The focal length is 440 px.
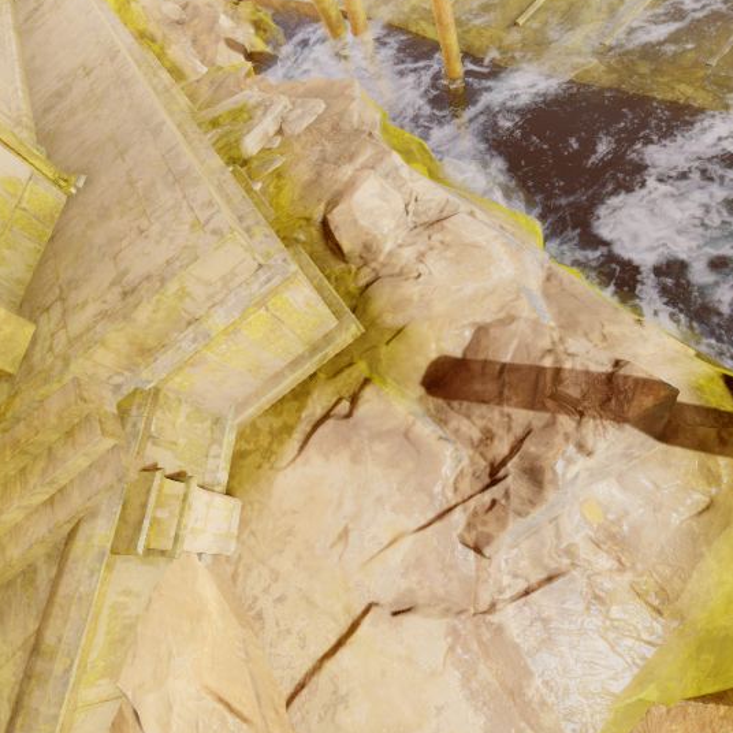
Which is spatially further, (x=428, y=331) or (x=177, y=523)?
(x=428, y=331)

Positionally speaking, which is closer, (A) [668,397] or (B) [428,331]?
(A) [668,397]

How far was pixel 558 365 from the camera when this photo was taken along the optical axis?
11.9 feet

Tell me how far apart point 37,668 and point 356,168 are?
5252mm

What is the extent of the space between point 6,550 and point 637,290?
23.2 ft

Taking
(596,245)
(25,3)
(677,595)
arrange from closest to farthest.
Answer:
1. (677,595)
2. (596,245)
3. (25,3)

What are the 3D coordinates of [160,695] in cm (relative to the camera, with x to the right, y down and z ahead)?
(-145, 231, 302)

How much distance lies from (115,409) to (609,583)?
4021mm

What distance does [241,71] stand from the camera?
26.2 ft

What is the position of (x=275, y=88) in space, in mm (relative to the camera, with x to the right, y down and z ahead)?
(-1511, -4607, 7300)

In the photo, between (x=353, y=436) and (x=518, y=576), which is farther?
(x=353, y=436)

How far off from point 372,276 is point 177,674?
382 cm

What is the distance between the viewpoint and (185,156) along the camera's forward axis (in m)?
3.97

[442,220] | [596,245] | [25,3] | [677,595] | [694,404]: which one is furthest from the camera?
[25,3]

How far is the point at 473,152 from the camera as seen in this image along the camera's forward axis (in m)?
7.91

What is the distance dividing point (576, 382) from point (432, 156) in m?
4.74

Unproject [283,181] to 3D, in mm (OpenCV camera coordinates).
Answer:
(-1080, -2409, 5716)

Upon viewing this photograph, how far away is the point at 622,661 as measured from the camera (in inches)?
119

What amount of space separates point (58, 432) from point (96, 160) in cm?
313

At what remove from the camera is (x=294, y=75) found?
10628mm

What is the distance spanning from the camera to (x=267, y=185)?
229 inches

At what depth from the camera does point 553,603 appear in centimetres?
320

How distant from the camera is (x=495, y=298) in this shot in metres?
4.15
